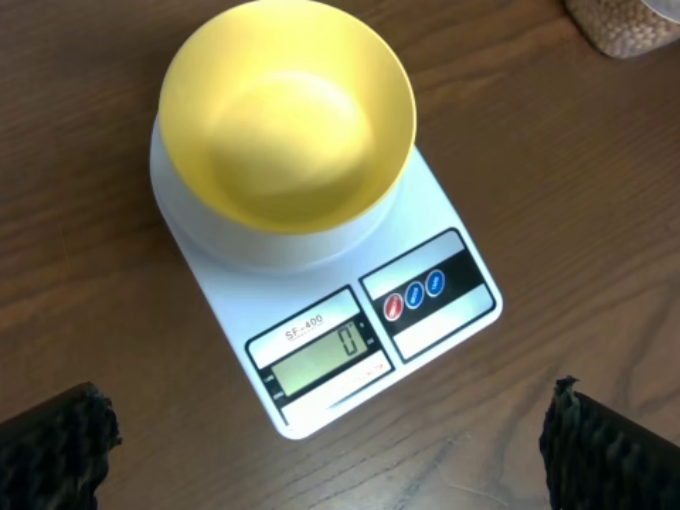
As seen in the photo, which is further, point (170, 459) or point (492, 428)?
point (492, 428)

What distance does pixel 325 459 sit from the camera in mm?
261

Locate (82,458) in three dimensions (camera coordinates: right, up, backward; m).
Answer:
(-0.050, -0.039, -0.087)

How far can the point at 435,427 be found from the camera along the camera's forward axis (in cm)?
27.2

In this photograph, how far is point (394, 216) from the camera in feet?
0.888

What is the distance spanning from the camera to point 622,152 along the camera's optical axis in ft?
1.063

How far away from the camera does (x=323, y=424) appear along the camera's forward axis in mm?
250

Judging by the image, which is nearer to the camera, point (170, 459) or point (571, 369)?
point (170, 459)

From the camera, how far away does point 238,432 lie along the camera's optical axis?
0.258 m

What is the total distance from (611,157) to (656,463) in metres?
0.307

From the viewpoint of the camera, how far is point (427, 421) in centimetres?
27.2

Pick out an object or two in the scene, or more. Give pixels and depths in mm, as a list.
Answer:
- white scale [223, 296]: 250 mm
- empty yellow bowl [286, 115]: 254 mm

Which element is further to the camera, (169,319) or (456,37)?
(456,37)

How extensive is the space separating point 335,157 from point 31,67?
0.210m

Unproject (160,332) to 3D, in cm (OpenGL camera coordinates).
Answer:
(-10.4, -4.5, -26.5)

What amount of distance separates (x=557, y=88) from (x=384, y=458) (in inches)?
10.89

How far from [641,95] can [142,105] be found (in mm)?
349

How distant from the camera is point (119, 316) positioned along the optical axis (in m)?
0.264
